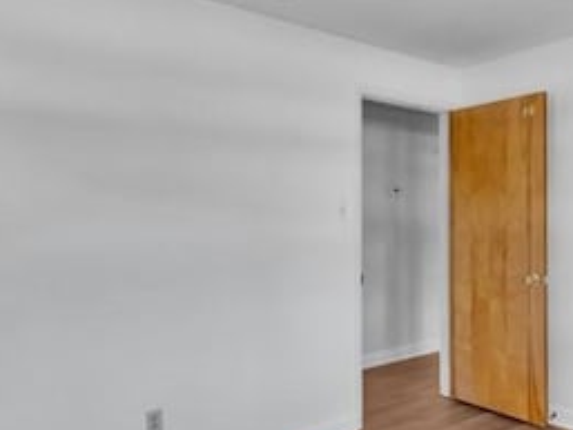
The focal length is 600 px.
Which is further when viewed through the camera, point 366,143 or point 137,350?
point 366,143

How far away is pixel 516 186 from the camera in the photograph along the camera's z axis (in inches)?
149

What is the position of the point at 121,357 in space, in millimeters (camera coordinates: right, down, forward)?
(-734, 678, 3112)

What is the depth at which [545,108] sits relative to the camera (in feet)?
12.0

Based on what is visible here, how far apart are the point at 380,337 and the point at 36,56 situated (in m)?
3.78

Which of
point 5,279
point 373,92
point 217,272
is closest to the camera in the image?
point 5,279

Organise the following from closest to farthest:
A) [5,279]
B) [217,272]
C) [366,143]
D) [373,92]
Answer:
[5,279] → [217,272] → [373,92] → [366,143]

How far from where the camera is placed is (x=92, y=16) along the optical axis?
10.1 ft

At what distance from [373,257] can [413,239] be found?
531 millimetres

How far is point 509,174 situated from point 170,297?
2.23 m

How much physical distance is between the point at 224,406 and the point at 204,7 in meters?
2.11

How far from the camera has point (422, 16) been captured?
134 inches

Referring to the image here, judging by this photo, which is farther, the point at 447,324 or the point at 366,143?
the point at 366,143

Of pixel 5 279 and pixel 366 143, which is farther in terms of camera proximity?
pixel 366 143

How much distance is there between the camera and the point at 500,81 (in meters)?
4.12

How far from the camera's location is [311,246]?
12.1ft

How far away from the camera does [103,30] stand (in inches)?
122

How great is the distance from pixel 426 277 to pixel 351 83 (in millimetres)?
2708

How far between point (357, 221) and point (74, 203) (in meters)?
1.62

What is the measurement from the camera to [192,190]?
330cm

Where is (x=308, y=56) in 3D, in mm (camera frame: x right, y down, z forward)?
(165, -952, 3701)

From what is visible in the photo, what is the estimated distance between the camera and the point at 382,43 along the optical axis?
3.94 meters

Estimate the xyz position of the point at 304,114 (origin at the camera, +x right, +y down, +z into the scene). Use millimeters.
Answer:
(138, -598, 3679)
